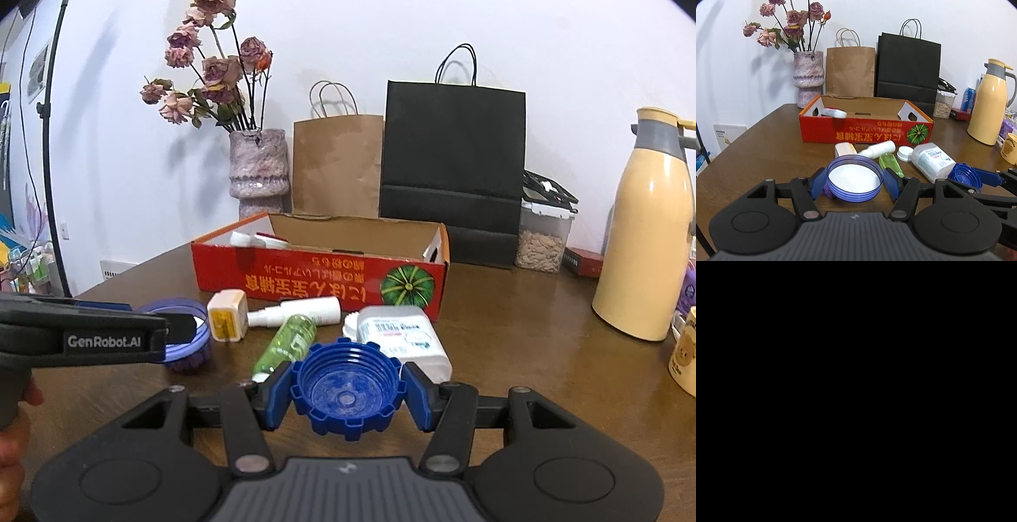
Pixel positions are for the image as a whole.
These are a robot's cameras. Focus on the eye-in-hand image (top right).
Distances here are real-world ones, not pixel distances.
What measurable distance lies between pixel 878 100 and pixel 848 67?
0.614 feet

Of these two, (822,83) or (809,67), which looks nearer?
(809,67)

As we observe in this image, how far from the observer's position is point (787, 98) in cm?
68.5

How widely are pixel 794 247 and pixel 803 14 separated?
556mm

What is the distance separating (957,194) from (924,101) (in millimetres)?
552

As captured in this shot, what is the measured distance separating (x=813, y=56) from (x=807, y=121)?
30.8 cm

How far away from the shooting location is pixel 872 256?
36mm

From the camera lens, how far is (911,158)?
0.28 m

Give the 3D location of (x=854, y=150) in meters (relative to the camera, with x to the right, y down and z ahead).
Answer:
(-0.001, 0.030, 0.263)

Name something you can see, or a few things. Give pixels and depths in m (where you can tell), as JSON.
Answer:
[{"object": "seed container", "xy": [944, 104], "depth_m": 0.563}, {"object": "black paper bag", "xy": [908, 68], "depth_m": 0.505}, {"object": "white cap", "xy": [904, 153], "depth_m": 0.306}, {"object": "red cardboard box", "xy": [866, 131], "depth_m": 0.337}, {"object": "white pill container", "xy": [933, 161], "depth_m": 0.239}, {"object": "bear mug", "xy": [1010, 148]}]

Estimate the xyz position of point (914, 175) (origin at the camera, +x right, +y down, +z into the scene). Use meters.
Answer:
(0.112, 0.079, 0.266)

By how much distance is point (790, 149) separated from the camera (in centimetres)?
32.1

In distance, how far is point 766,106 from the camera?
2.315 ft

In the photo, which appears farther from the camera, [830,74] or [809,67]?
[830,74]

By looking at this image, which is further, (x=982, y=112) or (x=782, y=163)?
(x=982, y=112)

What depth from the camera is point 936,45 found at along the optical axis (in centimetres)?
45.1

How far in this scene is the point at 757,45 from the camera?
554 millimetres

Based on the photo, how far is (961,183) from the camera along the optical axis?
0.12m
